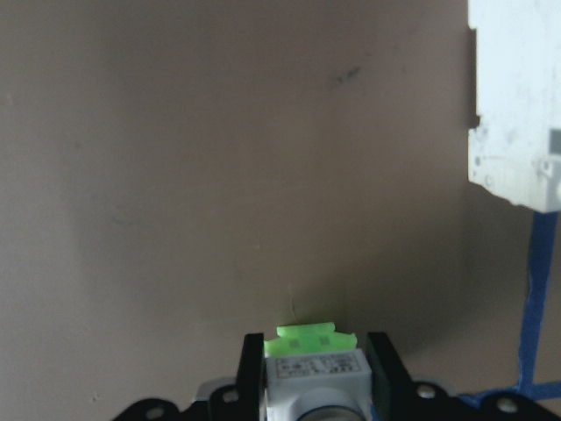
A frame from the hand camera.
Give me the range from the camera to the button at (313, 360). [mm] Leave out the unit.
138
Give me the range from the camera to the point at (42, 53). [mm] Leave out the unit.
131
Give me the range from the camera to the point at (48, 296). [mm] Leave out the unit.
152
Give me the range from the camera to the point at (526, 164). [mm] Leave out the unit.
125
